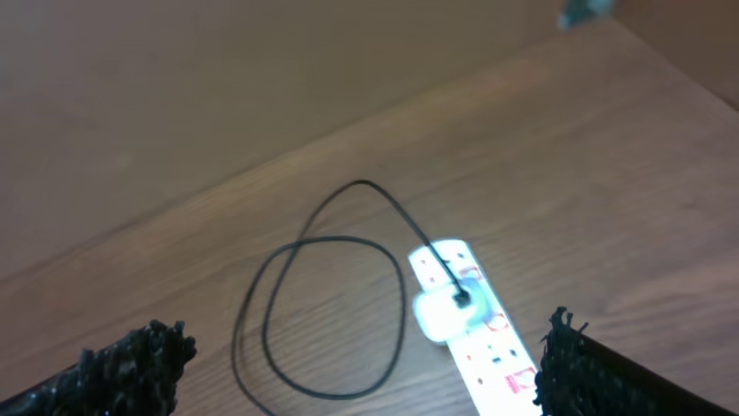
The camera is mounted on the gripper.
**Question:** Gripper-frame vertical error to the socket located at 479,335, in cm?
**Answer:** down 19.5 cm

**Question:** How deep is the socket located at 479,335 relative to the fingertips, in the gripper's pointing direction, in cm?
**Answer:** 20.9 cm

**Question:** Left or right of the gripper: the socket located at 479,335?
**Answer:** right

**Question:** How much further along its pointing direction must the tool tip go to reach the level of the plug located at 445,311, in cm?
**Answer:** 21.1 cm

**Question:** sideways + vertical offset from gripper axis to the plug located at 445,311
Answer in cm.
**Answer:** right 7.4 cm and down 16.7 cm

